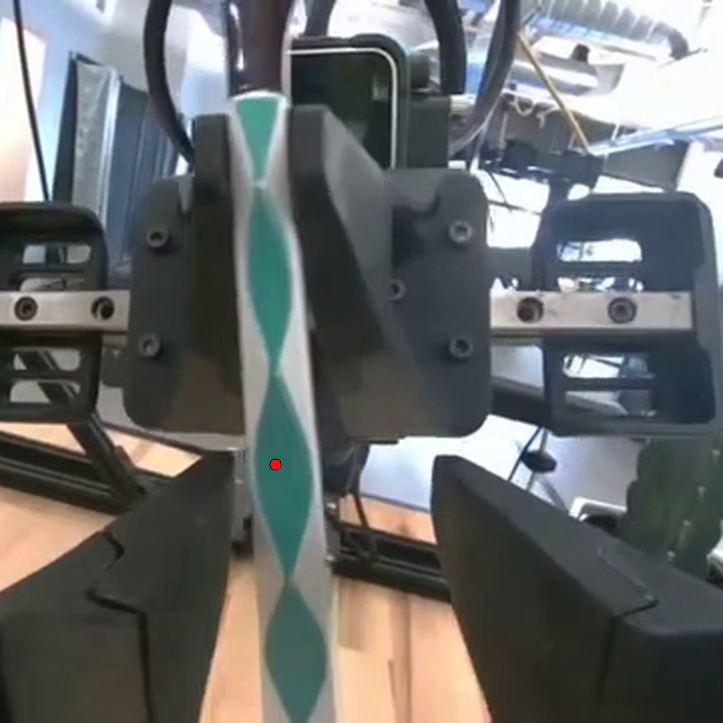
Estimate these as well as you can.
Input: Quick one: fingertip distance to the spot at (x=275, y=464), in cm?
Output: 2.0 centimeters.
